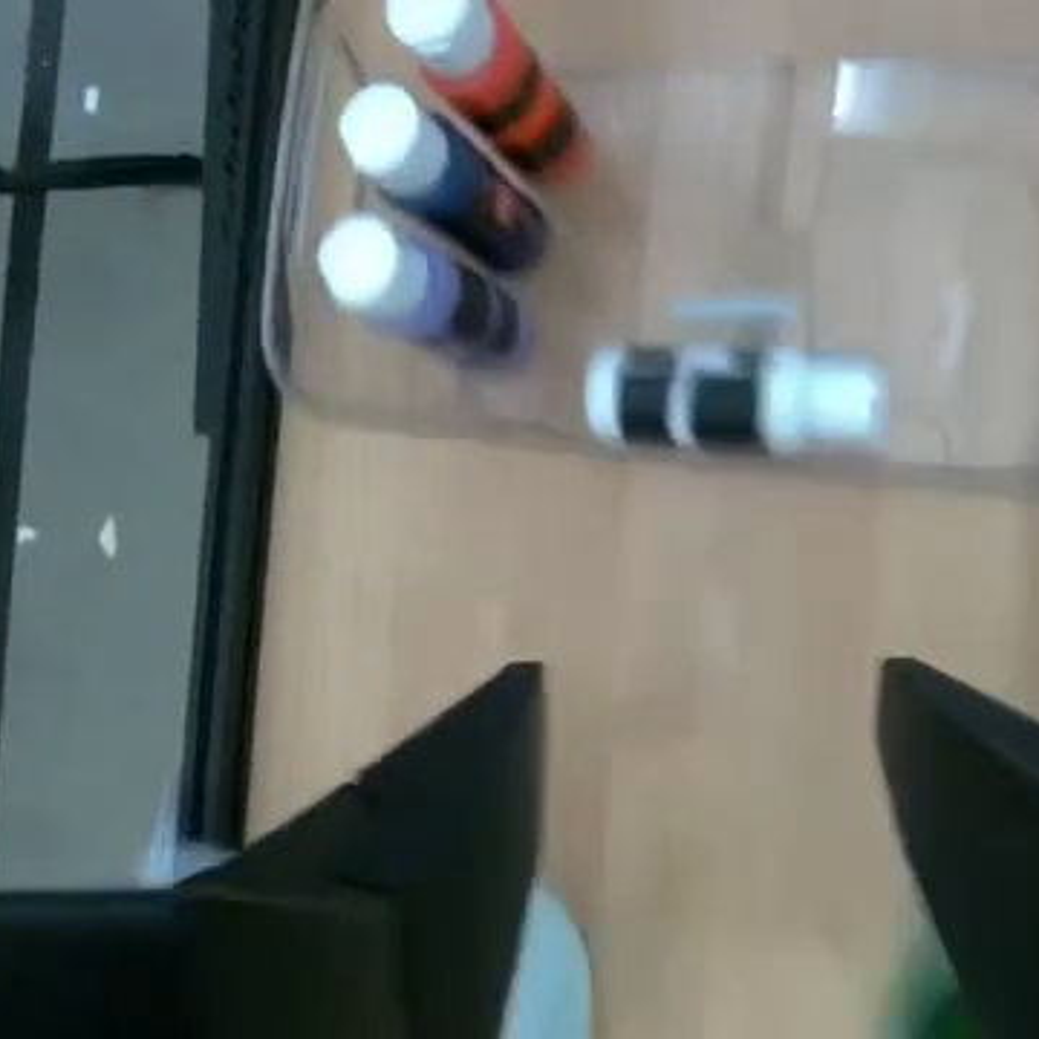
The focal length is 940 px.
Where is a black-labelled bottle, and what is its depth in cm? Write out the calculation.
Position in the image: (428, 171)
Endpoints: (413, 213), (475, 144)
Span in pixels = sqrt((475 - 413)^2 + (213 - 144)^2) = 93 px
True span: about 2.9 cm
Depth = focal length * true span / span in pixels = 940 * 2.9 / 93 = 29.3 cm
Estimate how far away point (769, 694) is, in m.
0.340
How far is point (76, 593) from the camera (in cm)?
138.5
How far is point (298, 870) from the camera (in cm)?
6.0
